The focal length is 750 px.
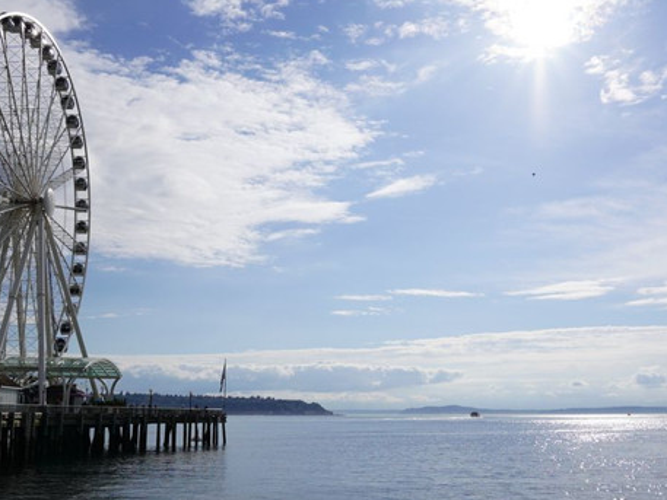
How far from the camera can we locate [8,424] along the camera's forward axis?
5637cm

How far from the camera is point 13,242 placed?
58.6 metres

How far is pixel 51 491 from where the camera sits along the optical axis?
4186 cm

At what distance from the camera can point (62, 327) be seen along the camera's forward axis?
70.0 m

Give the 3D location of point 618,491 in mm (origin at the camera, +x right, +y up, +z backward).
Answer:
(18172, -15594, -49852)

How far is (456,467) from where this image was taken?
234ft

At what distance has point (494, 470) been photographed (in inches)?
2697

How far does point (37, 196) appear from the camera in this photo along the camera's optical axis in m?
58.9

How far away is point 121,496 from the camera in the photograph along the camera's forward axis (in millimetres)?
41333

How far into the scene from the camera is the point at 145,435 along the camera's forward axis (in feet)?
246
